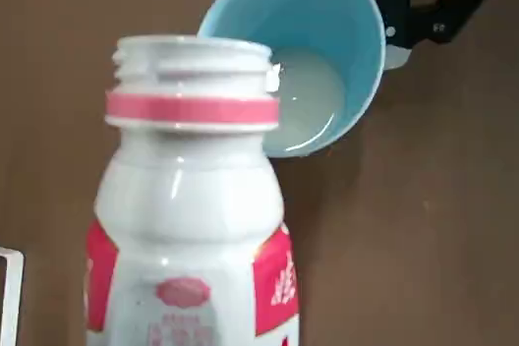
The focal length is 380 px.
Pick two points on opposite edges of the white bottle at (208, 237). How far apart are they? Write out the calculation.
Physical span ≈ 4.5 cm
Edges: (89, 237), (289, 237)
Apparent span = 289 - 89 = 200 px
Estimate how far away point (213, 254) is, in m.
0.076
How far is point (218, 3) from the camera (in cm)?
16.5
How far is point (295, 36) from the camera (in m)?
0.201
